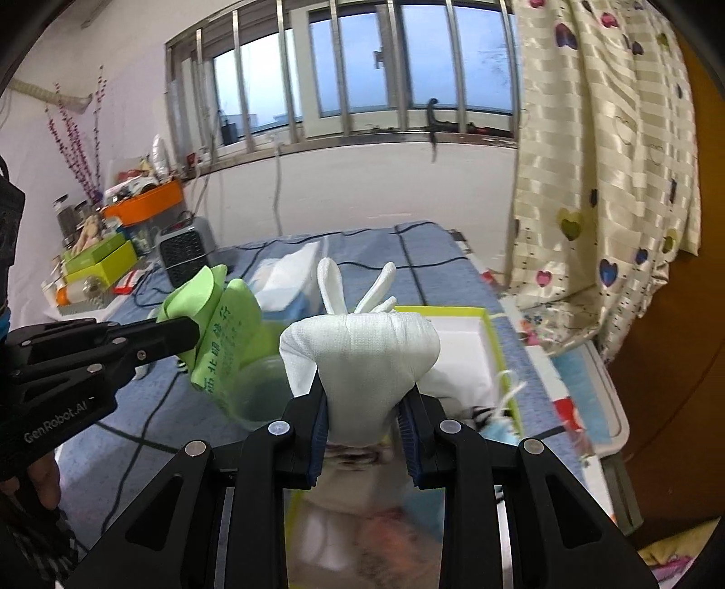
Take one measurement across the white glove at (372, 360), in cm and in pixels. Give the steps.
Physical span ≈ 4.6 cm
Edge pixels: (309, 318), (411, 386)
Span in the image = √((411 − 309)² + (386 − 318)²) = 123 px
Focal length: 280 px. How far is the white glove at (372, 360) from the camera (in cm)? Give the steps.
Depth = focal length × physical span ÷ span in the image = 280 × 4.6 ÷ 123 = 10.5 cm
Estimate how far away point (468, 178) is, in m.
0.579
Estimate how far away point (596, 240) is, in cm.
44.4
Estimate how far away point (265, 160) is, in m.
0.643
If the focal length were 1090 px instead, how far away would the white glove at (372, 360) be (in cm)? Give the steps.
Depth = focal length × physical span ÷ span in the image = 1090 × 4.6 ÷ 123 = 40.8 cm
